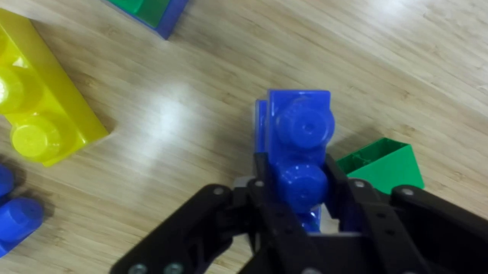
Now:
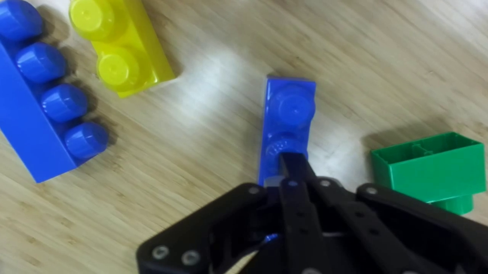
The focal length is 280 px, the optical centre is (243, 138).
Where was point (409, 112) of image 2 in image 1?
[342, 126]
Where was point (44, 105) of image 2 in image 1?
out of view
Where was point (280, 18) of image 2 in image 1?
[204, 60]
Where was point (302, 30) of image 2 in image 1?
[227, 68]
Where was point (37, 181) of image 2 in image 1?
out of view
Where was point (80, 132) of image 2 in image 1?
[7, 212]
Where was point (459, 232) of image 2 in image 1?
on the gripper
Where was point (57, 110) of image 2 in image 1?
out of view
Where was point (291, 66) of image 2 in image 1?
[224, 103]
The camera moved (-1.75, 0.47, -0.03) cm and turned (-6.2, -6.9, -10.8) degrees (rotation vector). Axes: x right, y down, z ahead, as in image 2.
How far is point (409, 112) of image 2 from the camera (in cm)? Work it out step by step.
Same point in image 1: (342, 126)
Lens distortion: small
Without the rotation = (342, 126) rotated by (6.2, 6.9, 10.8) degrees = (386, 117)
Shift in x = 386 - 409 = -23 px
Pixels from centre = 386 - 243 = 143 px
Depth = (focal length × move right - pixels from centre × move ahead) / shift = (280 × (-1.75) - 143 × (-0.03)) / (-23) = (-490 - (-4.29)) / (-23) = -485.71 / (-23) = 21.1 cm
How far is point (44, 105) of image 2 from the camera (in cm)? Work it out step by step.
Same point in image 1: out of view, so can't triangulate
Depth by eye ≈ 20.2 cm
